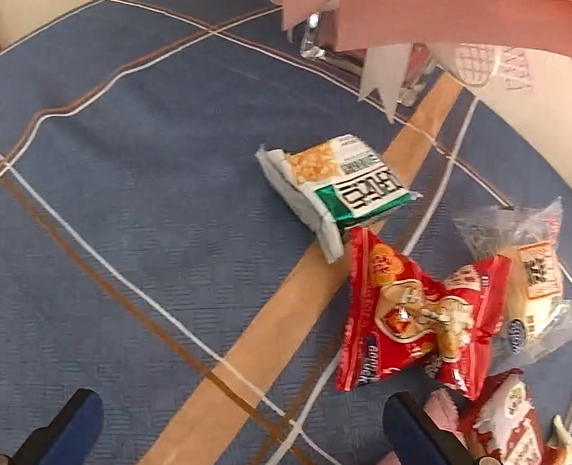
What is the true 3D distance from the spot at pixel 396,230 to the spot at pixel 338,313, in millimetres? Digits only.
67

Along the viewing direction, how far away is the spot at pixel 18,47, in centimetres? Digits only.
24.4

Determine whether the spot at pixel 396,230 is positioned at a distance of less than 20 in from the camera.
yes

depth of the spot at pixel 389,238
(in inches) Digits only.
7.5

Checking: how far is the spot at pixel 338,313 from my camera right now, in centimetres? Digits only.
15.9

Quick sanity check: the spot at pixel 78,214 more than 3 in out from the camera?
yes

